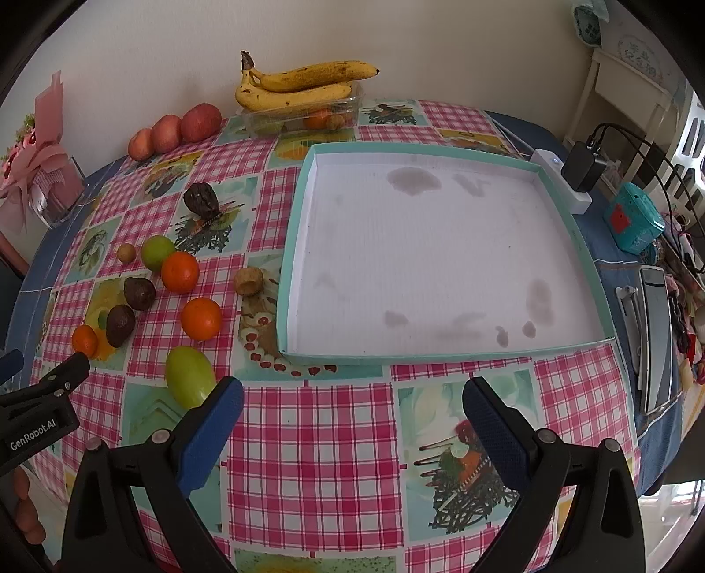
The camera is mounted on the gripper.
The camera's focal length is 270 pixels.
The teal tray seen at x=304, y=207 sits 247 millimetres from the camera.
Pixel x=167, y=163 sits 342 millimetres from the camera.
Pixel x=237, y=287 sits 204 millimetres from the camera.
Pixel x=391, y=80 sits 371 millimetres from the camera.
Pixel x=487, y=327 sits 196 millimetres from the camera.
